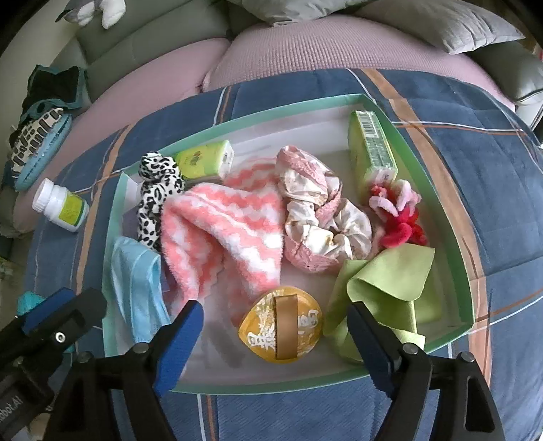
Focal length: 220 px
* **the point at column 84, row 244 camera distance (millimeters):** 233
* **nearer to lens (the floral scrunchie seen at column 323, row 220 / the green cloth seen at column 384, row 287):** green cloth
* **real distance the yellow round pack seen at column 280, row 327 to the green cloth seen at column 384, row 287 (millimeters):** 66
* **the yellow round pack seen at column 280, row 327 z-depth (millimeters):** 118
* **the point at column 388, row 73 z-depth (millimeters):** 255
* **viewer distance to the point at column 258, row 173 (millimeters):** 163
* **closest to lens, the point at column 333, row 307 or the point at column 97, row 306:** point at column 97, row 306
* **the point at column 309, row 381 distance from lens (millimeters):** 106
